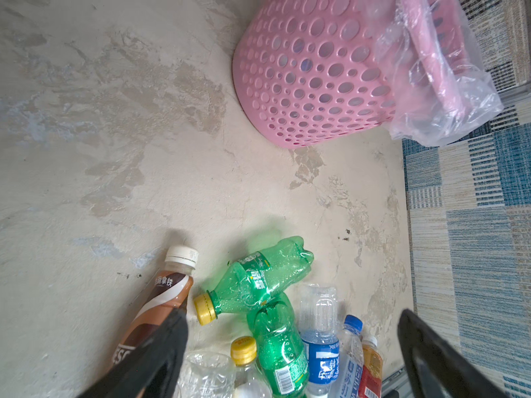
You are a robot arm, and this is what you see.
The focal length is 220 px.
How should the gripper move laterally to line up with the barcode at column 281, row 373: to the right or to the left? Answer: Left
keeping the gripper still, which horizontal direction in the frame should the pink bin at column 312, row 89 go to line up with it? Answer: Left
To be placed on the pink bin at column 312, row 89, does the green bottle at column 270, row 321 have to go down or up in the frame? Answer: Up
In this image, should the gripper shift left or right to narrow the gap between itself and the green bottle at column 270, row 321? Answer: Left
Is 300 mm forward too far, in the sense that the gripper's fingertips would go past the pink bin at column 312, row 89? Yes or no? Answer: Yes
